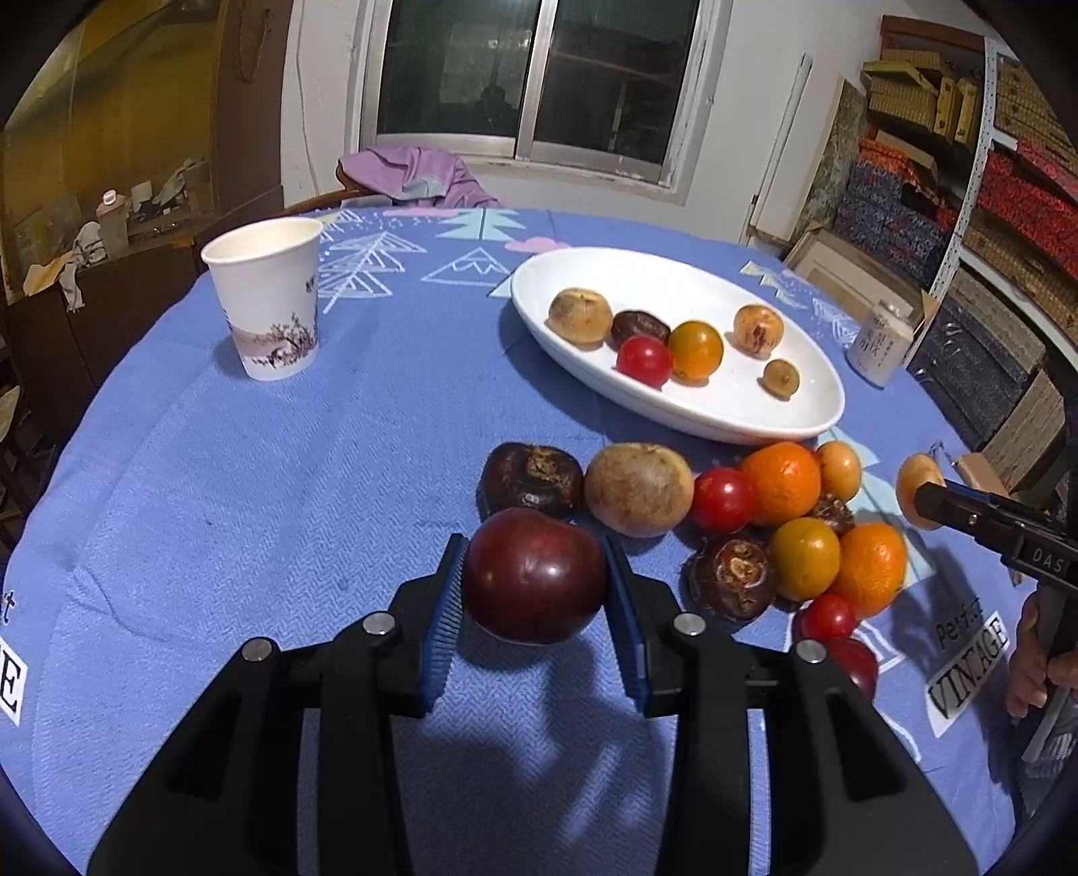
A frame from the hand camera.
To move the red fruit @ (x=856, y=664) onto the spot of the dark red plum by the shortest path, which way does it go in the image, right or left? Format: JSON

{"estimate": "left"}

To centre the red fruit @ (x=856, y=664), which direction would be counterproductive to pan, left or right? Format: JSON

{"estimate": "left"}

